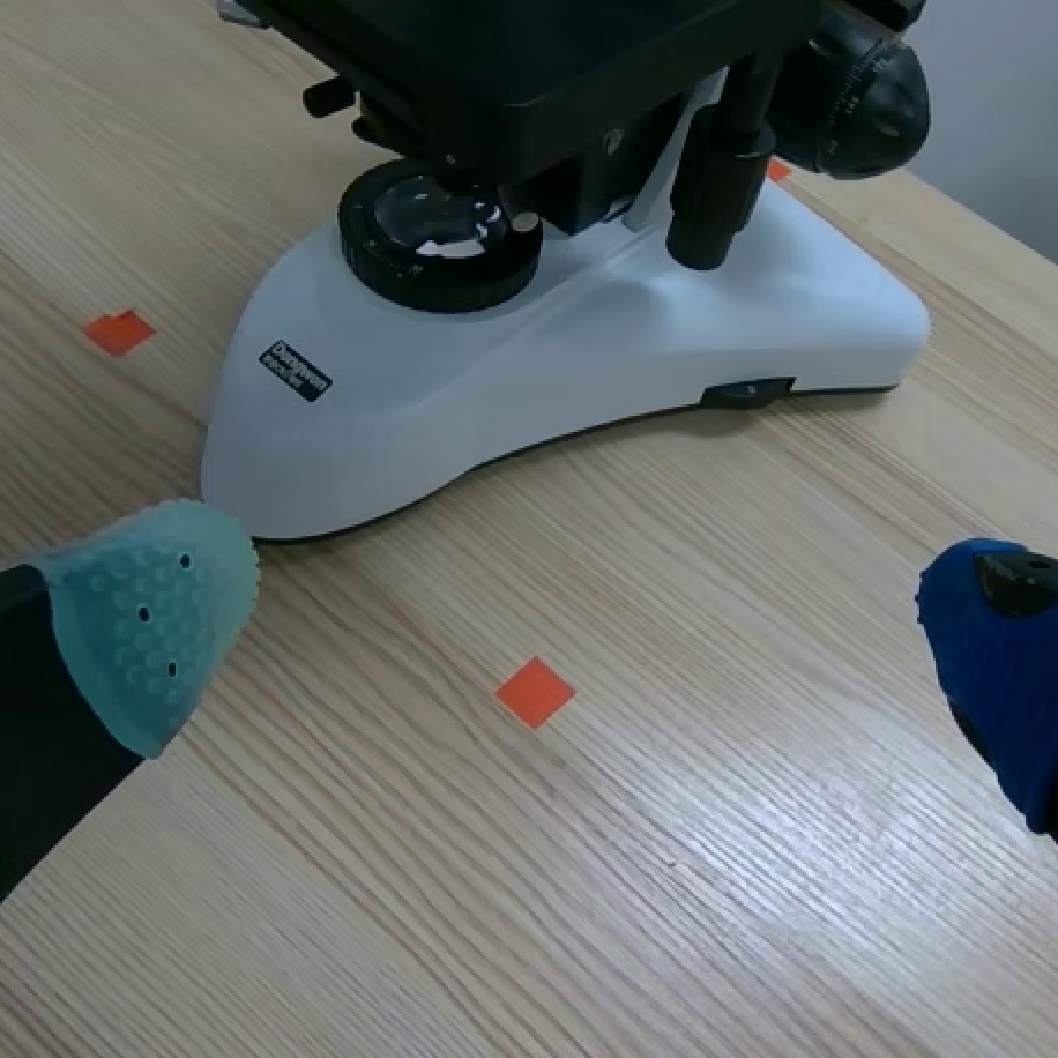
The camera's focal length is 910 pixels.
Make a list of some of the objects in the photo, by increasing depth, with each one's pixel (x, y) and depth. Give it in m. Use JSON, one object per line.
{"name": "white microscope", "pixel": [578, 225], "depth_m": 0.287}
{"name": "orange square sticker", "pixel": [534, 694], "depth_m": 0.303}
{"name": "orange square sticker", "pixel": [118, 336], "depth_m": 0.343}

